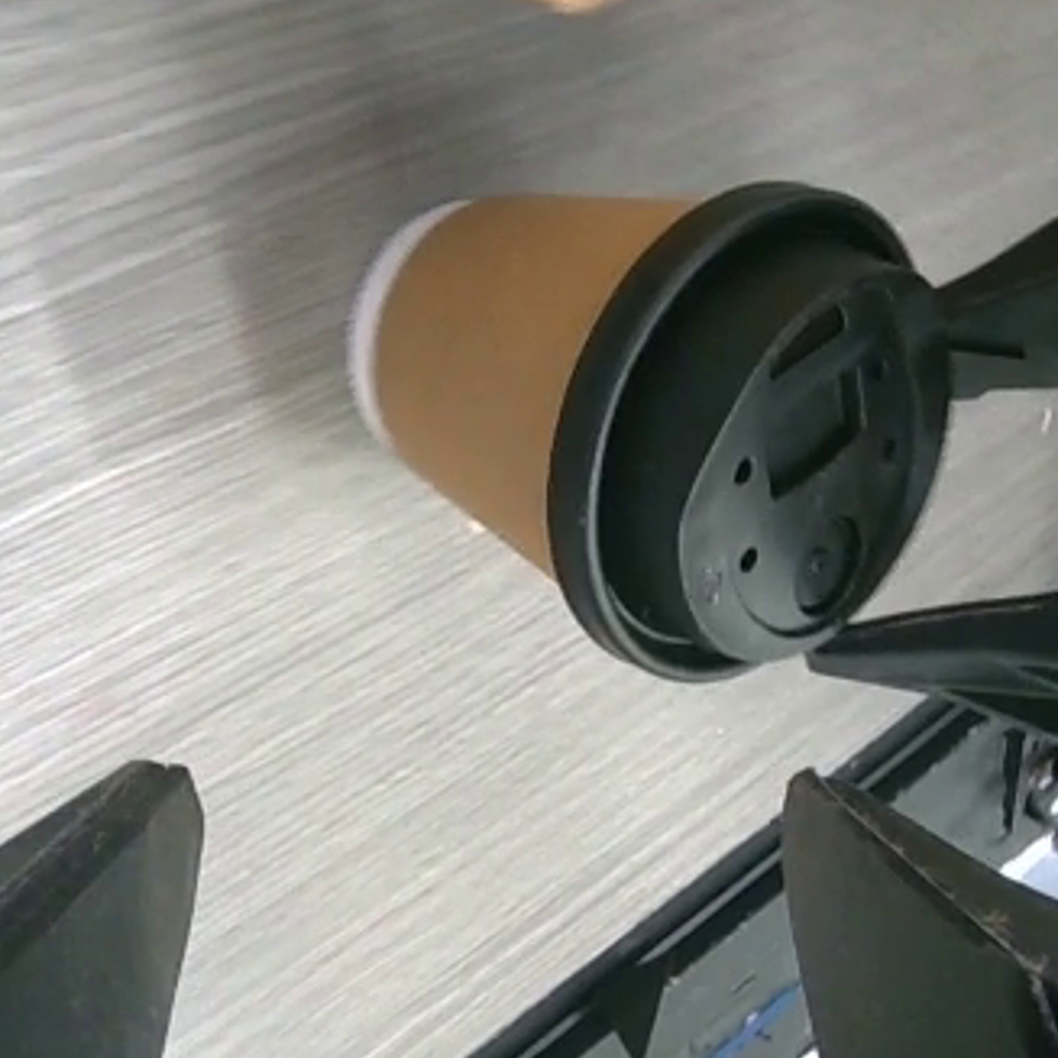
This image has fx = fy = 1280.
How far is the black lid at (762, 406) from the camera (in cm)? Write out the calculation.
True size ~ 8.6 cm
Opposite edges: (651, 666), (850, 202)
Apparent size = sqrt((850 - 651)**2 + (666 - 202)**2) = 505 px
Depth = focal length * true size / apparent size = 1280 * 8.6 / 505 = 21.8 cm
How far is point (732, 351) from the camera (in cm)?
19.8
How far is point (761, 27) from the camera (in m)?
0.314
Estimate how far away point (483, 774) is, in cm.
35.0
